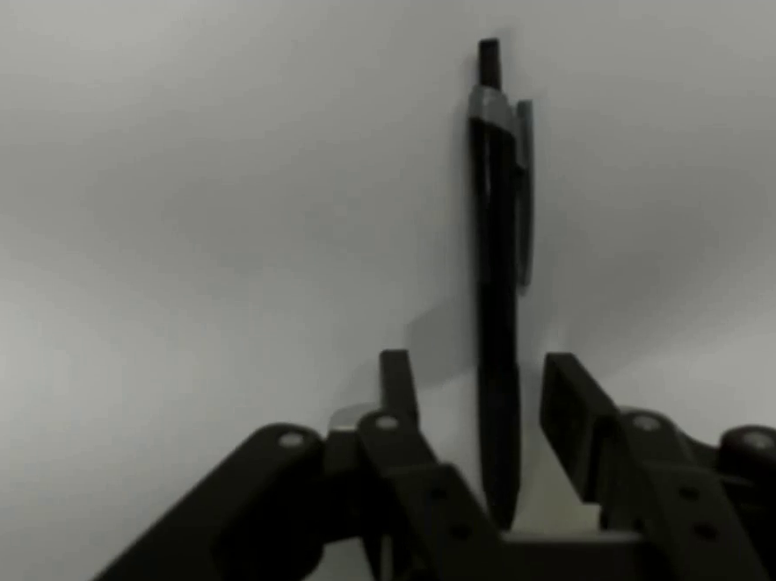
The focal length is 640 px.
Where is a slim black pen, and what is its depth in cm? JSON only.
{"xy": [497, 306], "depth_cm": 16.7}
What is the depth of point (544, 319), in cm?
17.5
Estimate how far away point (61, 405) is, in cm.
18.1
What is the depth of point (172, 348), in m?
0.176
